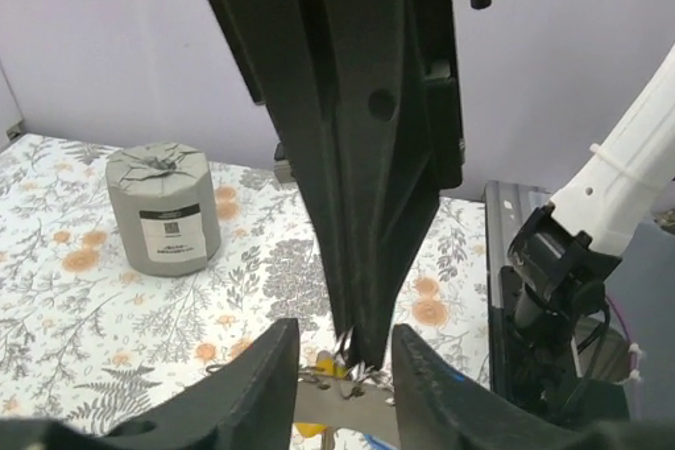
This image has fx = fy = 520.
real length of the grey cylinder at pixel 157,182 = 14.7 cm.
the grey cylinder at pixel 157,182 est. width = 10.2 cm.
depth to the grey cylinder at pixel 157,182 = 52.5 cm.
